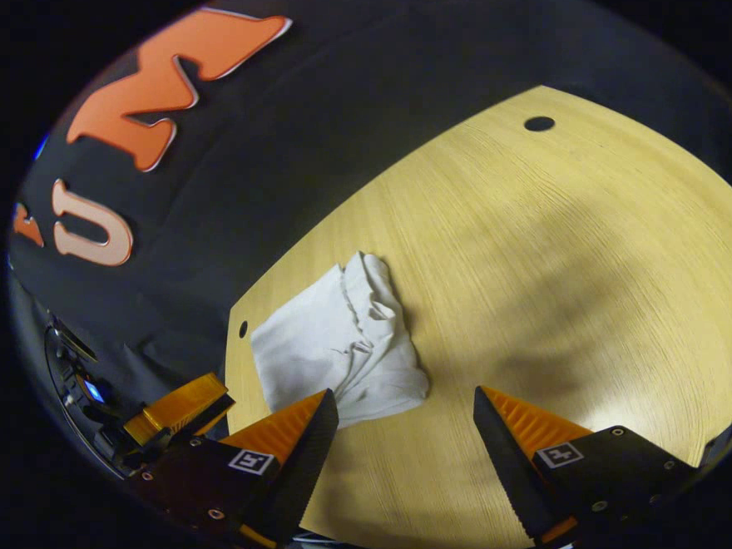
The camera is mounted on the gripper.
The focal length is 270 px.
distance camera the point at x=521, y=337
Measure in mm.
Roughly 217 mm from the viewpoint.
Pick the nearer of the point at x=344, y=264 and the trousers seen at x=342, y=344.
The nearer one is the trousers seen at x=342, y=344.
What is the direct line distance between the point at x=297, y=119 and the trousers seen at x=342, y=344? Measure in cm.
~43.0 cm
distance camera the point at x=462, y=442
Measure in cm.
Estimated at 20.2 cm.
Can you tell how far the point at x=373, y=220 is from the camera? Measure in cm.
Depth: 48.0 cm.
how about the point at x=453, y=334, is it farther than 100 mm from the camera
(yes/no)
yes
